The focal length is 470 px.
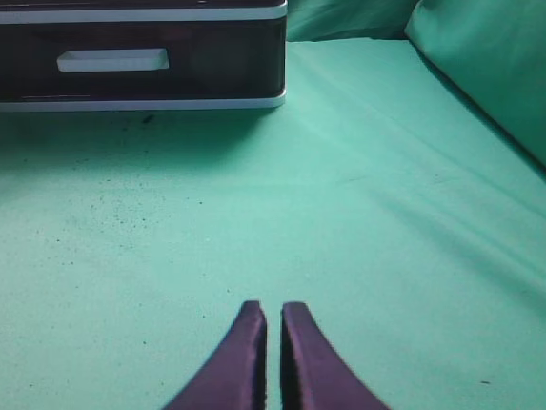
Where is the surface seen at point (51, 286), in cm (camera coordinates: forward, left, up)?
(30.7, 14.3, -5.3)

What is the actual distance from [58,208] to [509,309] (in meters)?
0.326

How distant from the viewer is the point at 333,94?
19.63 inches

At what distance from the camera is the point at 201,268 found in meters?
0.314

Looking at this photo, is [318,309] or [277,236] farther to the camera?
[277,236]

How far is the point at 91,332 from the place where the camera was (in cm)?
27.9

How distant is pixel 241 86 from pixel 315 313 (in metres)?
0.269

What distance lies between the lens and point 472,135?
1.402ft

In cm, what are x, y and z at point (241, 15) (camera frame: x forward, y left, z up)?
(42.5, 2.9, 17.3)

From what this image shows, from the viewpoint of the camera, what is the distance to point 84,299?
298 millimetres

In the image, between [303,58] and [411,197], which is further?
[303,58]

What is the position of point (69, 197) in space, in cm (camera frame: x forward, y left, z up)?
(37.8, 16.4, 0.6)

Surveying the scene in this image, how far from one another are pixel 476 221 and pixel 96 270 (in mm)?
268

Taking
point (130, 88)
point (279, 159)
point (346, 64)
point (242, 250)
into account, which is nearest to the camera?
point (242, 250)

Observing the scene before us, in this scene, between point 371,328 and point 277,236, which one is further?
point 277,236

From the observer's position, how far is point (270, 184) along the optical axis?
383mm

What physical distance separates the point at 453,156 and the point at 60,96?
39.0 centimetres

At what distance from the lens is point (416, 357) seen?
25.9 centimetres

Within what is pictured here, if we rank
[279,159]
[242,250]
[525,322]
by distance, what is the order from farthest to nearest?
[279,159] → [242,250] → [525,322]

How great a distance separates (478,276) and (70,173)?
1.086 feet

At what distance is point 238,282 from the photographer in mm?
304

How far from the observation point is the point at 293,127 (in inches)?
17.70

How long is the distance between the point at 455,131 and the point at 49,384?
380mm
